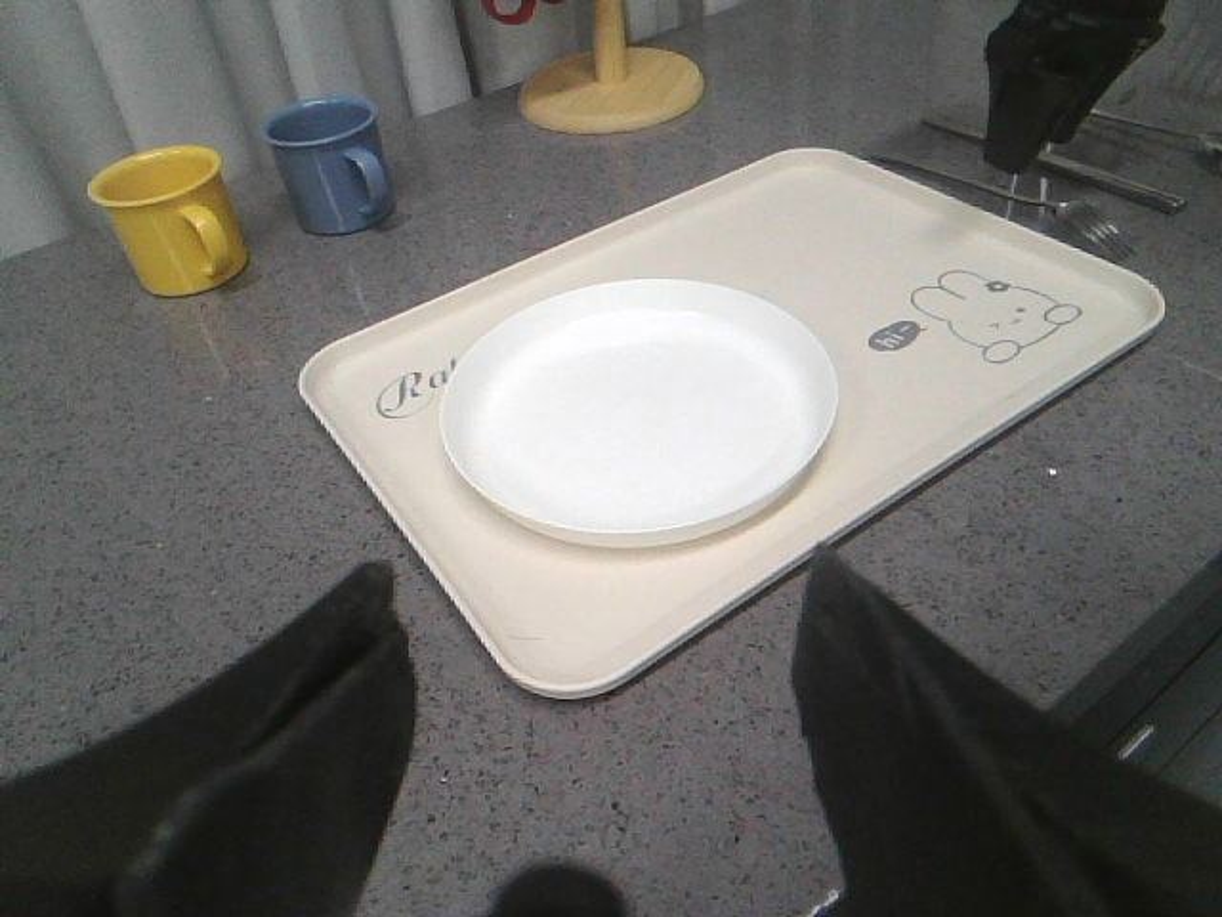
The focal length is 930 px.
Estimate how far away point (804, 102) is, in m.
0.719
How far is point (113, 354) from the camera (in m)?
0.546
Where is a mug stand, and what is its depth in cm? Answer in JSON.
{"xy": [617, 86], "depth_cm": 76.0}
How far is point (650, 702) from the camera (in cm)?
33.3
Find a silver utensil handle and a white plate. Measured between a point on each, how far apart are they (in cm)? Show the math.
Silver utensil handle: at (1096, 176), depth ≈ 57.4 cm
White plate: at (631, 411), depth ≈ 44.9 cm
Gap in the image plane ≈ 31.9 cm
Depth gap = 57.4 − 44.9 = 12.5 cm
Straight-line distance = √(gap in the image plane² + depth gap²) = √(31.9² + 12.5²) = 34.3 cm
